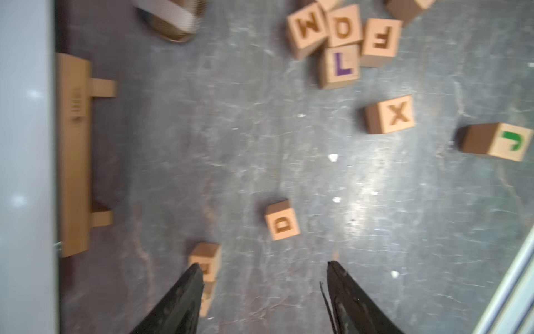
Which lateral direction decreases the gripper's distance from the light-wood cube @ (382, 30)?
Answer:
right
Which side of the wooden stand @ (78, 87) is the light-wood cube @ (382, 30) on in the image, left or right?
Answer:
right
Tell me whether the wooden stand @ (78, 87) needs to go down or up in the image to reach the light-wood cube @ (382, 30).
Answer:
up
